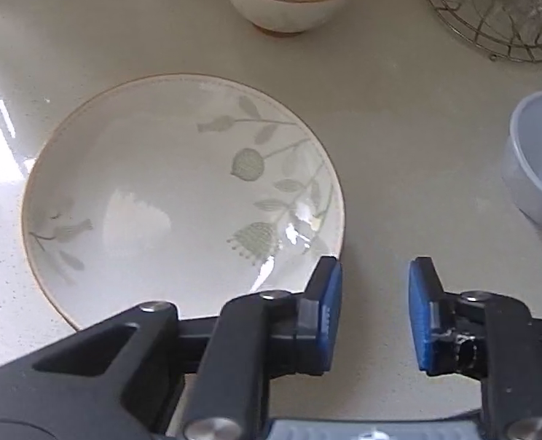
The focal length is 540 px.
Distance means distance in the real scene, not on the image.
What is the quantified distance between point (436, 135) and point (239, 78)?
0.533ft

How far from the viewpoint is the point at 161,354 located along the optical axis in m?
0.091

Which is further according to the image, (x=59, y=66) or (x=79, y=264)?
(x=59, y=66)

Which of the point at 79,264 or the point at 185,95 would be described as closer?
the point at 79,264

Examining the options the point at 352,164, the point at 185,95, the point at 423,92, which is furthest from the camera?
the point at 423,92

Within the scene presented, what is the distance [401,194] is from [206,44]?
0.661 feet

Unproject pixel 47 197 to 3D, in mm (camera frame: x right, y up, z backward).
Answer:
(-135, 10, -309)

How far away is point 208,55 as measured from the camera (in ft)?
1.410

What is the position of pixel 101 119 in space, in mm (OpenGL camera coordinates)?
(-110, 61, -335)

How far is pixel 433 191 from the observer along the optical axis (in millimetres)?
388

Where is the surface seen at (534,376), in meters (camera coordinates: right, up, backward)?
(0.037, -0.024, -0.071)

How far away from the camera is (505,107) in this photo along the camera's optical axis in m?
0.435

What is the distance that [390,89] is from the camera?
0.431 meters

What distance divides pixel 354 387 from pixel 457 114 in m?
0.242

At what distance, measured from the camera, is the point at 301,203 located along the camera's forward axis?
33.6cm

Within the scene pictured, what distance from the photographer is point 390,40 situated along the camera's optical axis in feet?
1.506

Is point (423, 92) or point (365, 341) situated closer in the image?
point (365, 341)

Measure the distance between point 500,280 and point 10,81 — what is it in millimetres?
405

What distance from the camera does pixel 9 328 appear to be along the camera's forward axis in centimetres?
31.2

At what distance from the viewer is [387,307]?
34.3 centimetres

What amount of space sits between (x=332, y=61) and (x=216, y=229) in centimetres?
18.8

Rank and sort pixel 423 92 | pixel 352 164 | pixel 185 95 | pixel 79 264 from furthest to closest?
pixel 423 92 > pixel 352 164 > pixel 185 95 > pixel 79 264

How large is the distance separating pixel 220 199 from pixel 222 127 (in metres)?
0.049
